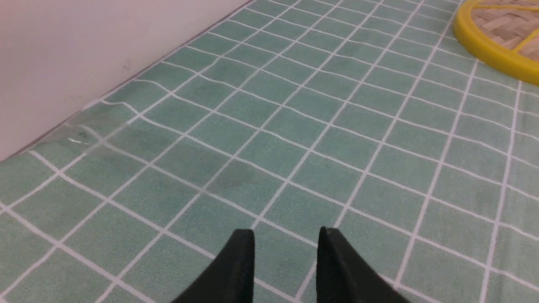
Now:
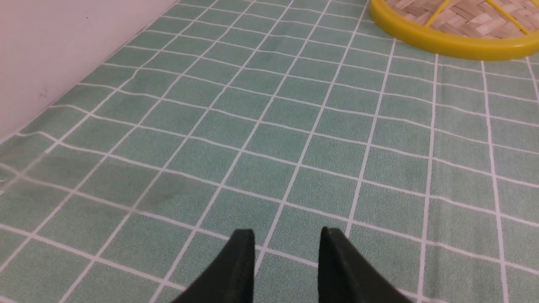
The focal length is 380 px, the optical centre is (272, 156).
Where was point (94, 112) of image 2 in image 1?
[175, 92]
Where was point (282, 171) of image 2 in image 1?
[348, 176]
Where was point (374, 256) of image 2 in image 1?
[436, 277]
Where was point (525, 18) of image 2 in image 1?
out of view
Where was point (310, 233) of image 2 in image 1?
[372, 241]
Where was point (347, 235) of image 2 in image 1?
[409, 250]
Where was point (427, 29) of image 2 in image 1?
[515, 54]
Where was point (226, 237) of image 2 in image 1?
[288, 231]
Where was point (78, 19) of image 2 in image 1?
[170, 4]
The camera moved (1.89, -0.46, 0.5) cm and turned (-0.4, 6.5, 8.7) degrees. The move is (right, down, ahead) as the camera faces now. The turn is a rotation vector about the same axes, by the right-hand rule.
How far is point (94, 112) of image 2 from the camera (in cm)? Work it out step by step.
Same point in image 1: (175, 92)
Lens distortion: small
Corrected for the turn = (175, 92) rotated by (0.4, -6.5, -8.7) degrees = (118, 106)
Parallax in x = 118 - 94 = 24 px
Pixels from centre = 118 - 272 = -154 px
Depth = (focal length * move right - pixels from centre * move ahead) / parallax = (380 * 1.89 - (-154) * 0.5) / 24 = (718.2 - (-77)) / 24 = 795.2 / 24 = 33.1 cm
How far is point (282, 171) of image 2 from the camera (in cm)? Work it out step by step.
Same point in image 1: (348, 176)
Lens distortion: small
Corrected for the turn = (348, 176) rotated by (0.4, -6.5, -8.7) degrees = (306, 165)
Parallax in x = 306 - 282 = 24 px
Pixels from centre = 306 - 272 = 34 px
Depth = (focal length * move right - pixels from centre * move ahead) / parallax = (380 * 1.89 - 34 * 0.5) / 24 = (718.2 - 17) / 24 = 701.2 / 24 = 29.2 cm
